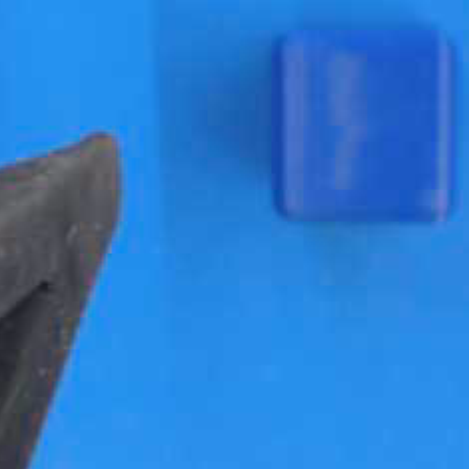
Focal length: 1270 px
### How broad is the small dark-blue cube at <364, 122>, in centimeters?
around 4 cm

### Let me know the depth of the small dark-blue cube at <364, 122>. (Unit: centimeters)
around 26 cm

